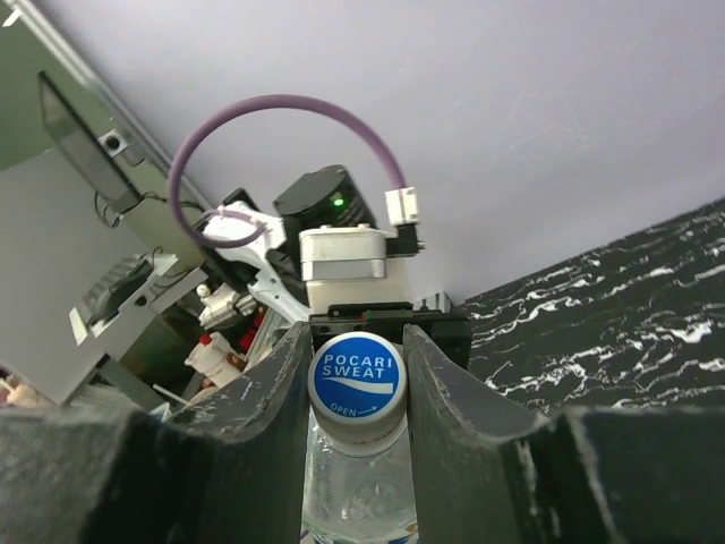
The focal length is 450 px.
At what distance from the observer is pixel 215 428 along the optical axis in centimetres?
6.6

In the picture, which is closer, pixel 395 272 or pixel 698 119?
pixel 395 272

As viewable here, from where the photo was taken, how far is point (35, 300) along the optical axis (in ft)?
6.582

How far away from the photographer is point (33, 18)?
681mm

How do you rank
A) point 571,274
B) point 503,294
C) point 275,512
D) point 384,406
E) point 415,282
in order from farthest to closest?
point 415,282 > point 503,294 > point 571,274 > point 384,406 > point 275,512

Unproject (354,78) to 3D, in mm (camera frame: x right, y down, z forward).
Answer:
(-20, -311, 694)

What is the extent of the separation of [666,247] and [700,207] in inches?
3.75

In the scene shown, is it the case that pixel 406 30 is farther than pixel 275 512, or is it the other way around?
pixel 406 30

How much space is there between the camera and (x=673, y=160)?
2.255ft

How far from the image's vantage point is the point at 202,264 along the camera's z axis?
2.945ft

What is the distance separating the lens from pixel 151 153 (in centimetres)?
78.3

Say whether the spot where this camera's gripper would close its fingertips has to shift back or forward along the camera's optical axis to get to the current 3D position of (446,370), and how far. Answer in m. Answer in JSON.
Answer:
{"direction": "back", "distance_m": 0.050}

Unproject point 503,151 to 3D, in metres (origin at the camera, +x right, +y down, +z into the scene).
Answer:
(0.223, -0.204, 0.721)

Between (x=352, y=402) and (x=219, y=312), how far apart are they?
1.472 m

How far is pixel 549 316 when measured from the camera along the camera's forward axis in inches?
26.91

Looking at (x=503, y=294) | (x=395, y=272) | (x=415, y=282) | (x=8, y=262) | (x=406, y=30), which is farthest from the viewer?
(x=8, y=262)

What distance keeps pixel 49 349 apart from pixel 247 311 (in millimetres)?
1155

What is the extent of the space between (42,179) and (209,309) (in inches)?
59.21

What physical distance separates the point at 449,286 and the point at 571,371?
0.333 metres

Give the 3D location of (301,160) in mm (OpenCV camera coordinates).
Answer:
(-115, -205, 783)

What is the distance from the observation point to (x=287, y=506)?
0.319 ft

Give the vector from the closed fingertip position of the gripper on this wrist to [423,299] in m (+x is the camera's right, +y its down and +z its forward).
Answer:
(0.117, 0.028, 0.763)

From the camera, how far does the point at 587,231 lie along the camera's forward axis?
0.764 m

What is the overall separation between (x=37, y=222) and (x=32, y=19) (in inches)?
72.97

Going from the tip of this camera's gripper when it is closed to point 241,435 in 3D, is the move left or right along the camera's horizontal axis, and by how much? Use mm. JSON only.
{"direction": "left", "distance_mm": 16}

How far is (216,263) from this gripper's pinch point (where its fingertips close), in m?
0.484

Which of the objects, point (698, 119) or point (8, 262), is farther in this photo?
point (8, 262)
